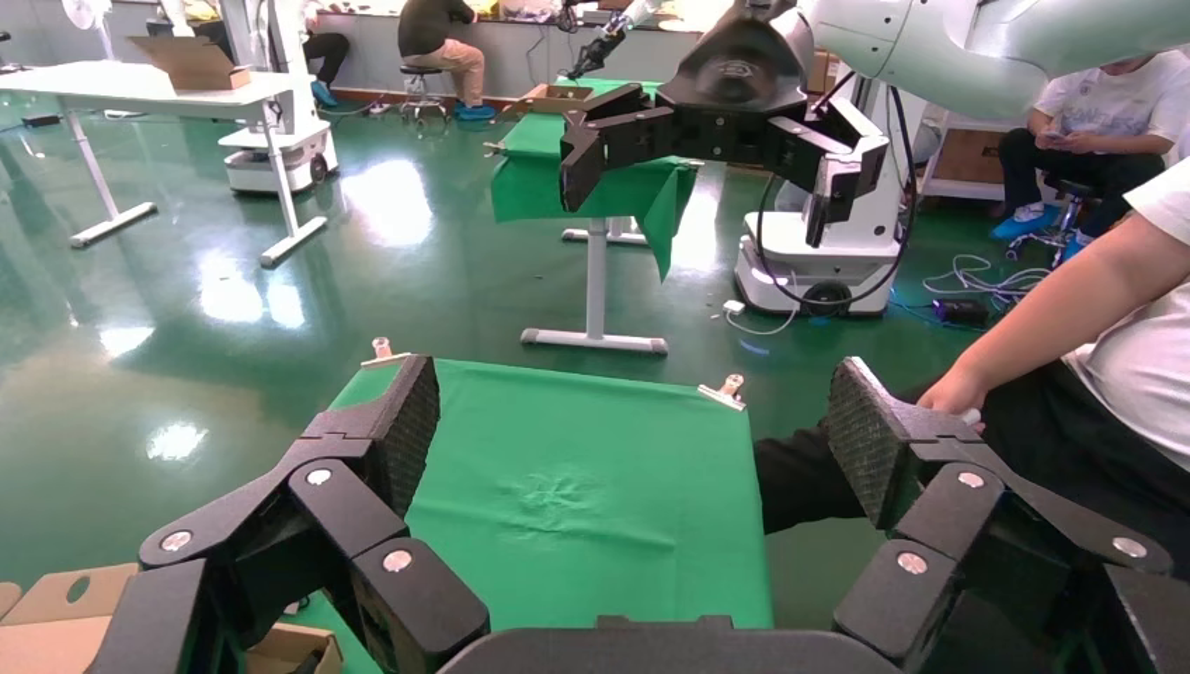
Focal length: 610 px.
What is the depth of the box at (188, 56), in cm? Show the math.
Actual span ≈ 20.1 cm
Edges: (188, 37), (188, 89)
Span in pixels = 89 - 37 = 52 px
Distance = focal length × actual span / span in pixels = 610 × 20.1 / 52 = 235.8 cm
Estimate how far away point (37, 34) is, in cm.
436.0
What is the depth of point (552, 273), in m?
2.79
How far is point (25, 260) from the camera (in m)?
2.68
